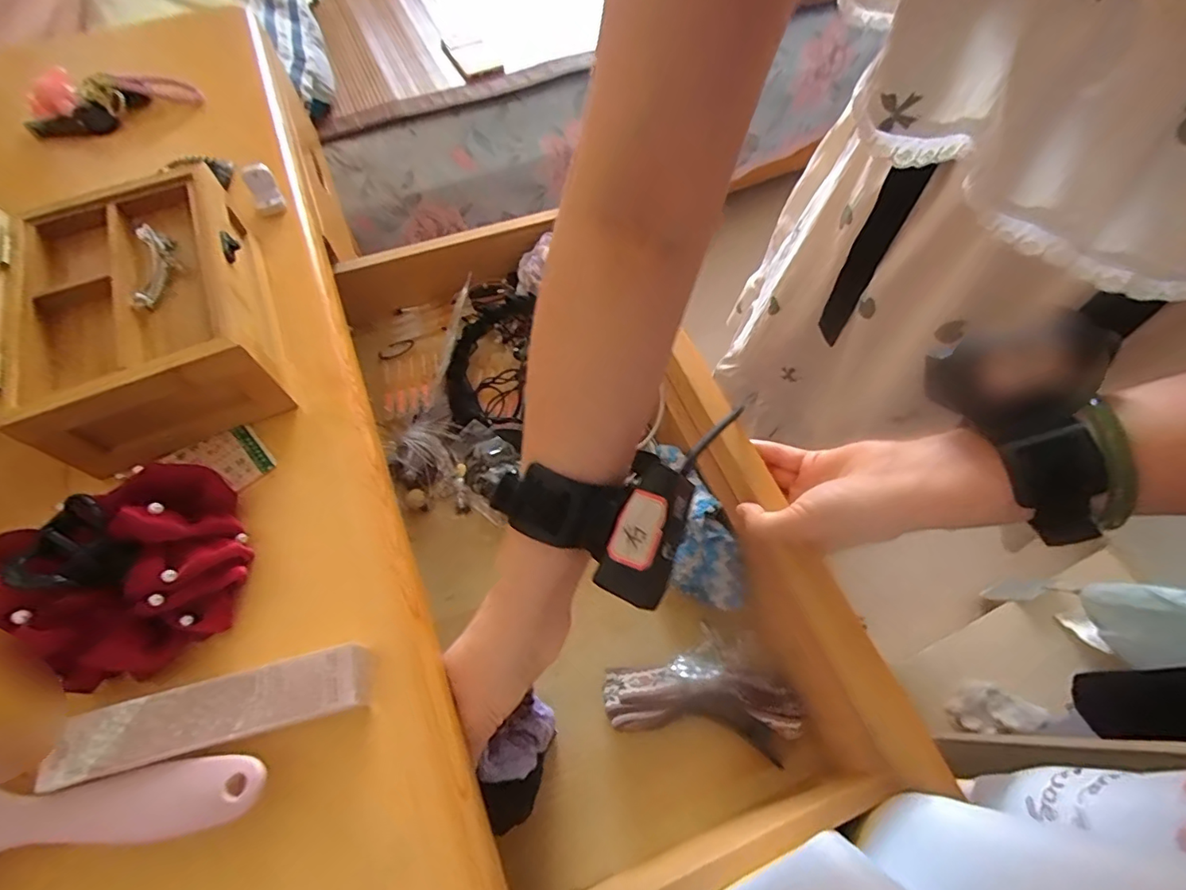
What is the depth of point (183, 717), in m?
0.235
